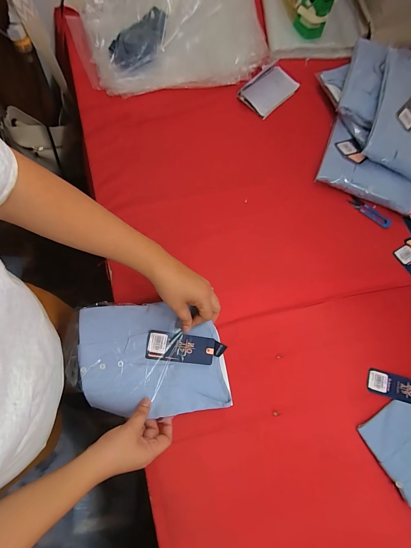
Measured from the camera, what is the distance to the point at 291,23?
0.80m

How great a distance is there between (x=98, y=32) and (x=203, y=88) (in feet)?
1.06

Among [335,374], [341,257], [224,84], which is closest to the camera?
[335,374]

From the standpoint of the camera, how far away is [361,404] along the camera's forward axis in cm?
53.3

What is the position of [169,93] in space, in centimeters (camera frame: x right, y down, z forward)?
(-9.4, -41.9, 70.6)

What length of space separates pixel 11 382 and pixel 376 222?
74.4 cm

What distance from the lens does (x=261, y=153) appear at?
2.294 ft

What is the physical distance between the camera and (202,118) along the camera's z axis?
0.69 metres

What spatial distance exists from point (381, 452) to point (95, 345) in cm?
54.0

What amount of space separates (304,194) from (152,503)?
69.5 centimetres

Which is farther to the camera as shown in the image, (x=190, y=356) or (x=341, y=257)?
(x=341, y=257)

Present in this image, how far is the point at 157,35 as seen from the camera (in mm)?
755

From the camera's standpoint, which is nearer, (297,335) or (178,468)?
(178,468)

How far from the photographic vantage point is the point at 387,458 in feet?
1.60

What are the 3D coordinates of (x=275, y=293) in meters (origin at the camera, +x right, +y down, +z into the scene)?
(0.142, 0.050, 0.598)

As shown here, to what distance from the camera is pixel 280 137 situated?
2.358ft

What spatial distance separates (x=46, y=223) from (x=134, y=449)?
347mm

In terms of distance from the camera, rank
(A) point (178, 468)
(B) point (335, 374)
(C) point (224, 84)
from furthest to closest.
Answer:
(C) point (224, 84)
(B) point (335, 374)
(A) point (178, 468)

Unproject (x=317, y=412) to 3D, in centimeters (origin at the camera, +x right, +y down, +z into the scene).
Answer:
(20.6, 26.5, 51.6)

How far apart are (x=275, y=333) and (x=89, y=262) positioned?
0.62 meters

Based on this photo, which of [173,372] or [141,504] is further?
[141,504]

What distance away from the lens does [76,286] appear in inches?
34.28

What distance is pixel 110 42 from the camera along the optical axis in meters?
0.74
